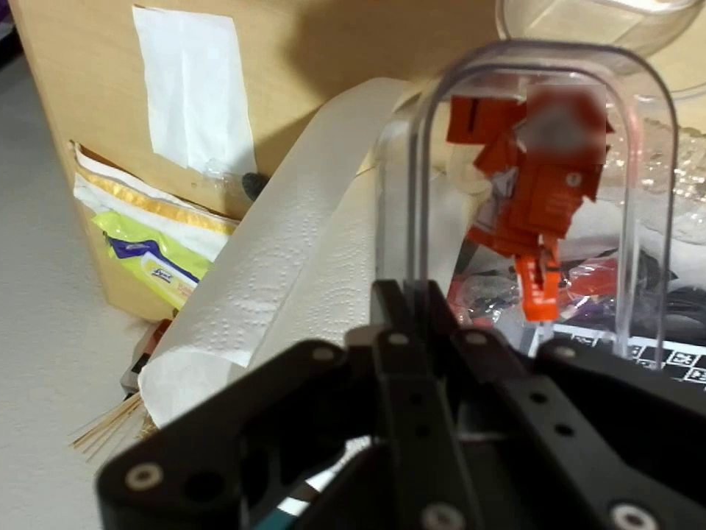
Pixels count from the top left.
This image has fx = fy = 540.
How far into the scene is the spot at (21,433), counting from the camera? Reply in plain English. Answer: Along the camera's viewing axis, the spot at (21,433) is 28.7 inches out.
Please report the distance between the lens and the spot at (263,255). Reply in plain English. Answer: The spot at (263,255) lies at roughly 11.3 inches from the camera.
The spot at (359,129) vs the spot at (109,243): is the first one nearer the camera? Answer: yes
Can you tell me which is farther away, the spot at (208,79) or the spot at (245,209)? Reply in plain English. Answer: Looking at the spot at (208,79) and the spot at (245,209), the one further back is the spot at (245,209).
